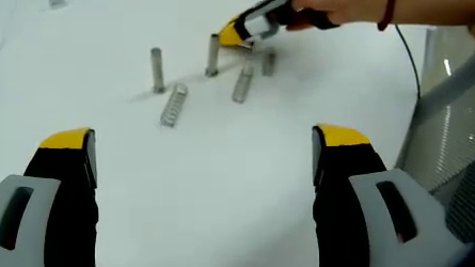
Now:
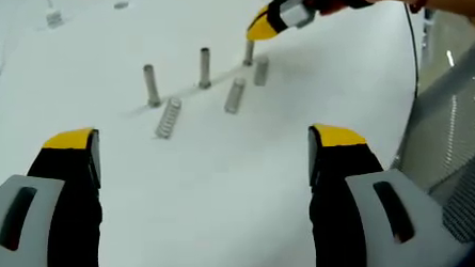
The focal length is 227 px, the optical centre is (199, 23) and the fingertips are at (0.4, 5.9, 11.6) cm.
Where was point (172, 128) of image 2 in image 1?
[178, 116]
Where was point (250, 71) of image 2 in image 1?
[258, 60]
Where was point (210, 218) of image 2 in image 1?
[215, 212]
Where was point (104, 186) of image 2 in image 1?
[100, 184]
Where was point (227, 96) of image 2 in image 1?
[235, 85]
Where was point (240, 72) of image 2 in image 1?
[248, 61]
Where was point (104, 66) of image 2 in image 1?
[107, 49]
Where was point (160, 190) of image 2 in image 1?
[164, 181]
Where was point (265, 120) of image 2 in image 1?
[272, 112]
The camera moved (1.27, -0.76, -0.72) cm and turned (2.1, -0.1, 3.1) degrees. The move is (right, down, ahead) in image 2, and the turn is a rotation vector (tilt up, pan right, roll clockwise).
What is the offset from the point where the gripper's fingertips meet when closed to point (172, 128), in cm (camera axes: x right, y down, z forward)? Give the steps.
Match in image 1: (178, 116)
Lens distortion: too large to triangulate
Depth by eye: about 23.4 cm
Right of the camera: about -3.1 cm
Down from the camera: about 11.8 cm
From the fingertips = (right, down, depth) - fingertips = (-3.1, 11.8, 23.4) - (0.4, 5.9, 11.6) = (-3.5, 5.9, 11.8) cm
Is that point where the fingertips would close? no
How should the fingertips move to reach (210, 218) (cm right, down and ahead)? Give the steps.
Match in image 1: (215, 212)
Lens distortion: too large to triangulate
Depth by eye: about 14.0 cm
Right of the camera: about 0.9 cm
Down from the camera: about 16.6 cm
From the fingertips = (right, down, depth) - fingertips = (0.9, 16.6, 14.0) - (0.4, 5.9, 11.6) = (0.5, 10.7, 2.4) cm
Is that point where the fingertips would close? no
